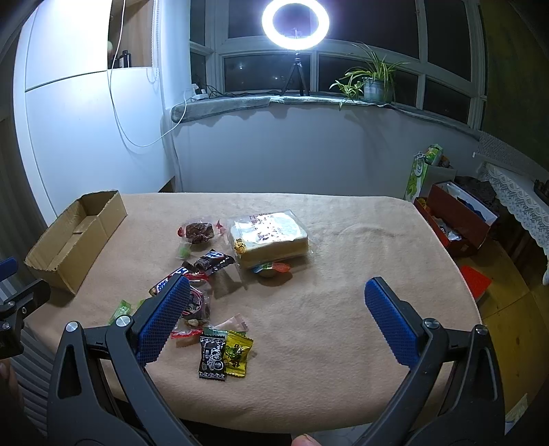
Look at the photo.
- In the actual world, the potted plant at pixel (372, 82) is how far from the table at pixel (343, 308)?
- About 84.4 cm.
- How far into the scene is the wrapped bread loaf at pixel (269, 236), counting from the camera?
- About 29.1 cm.
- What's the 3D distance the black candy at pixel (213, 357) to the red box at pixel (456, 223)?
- About 84.1 cm.
